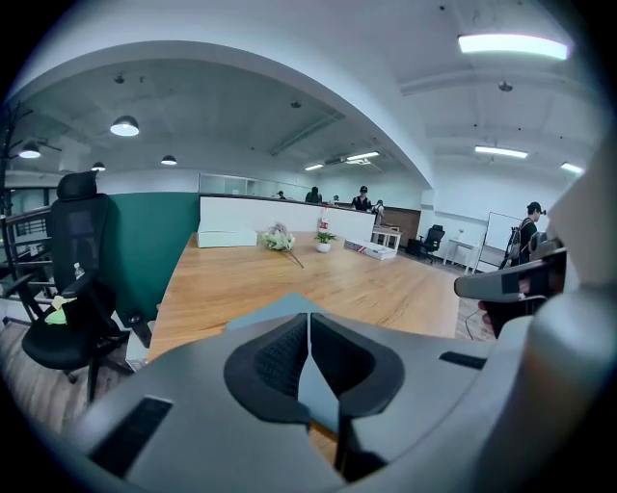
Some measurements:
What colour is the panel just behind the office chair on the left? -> The panel is dark green.
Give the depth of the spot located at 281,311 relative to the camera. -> 234 mm
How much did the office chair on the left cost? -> Can't tell from the photo.
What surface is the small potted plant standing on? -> It is standing on a light wooden tabletop.
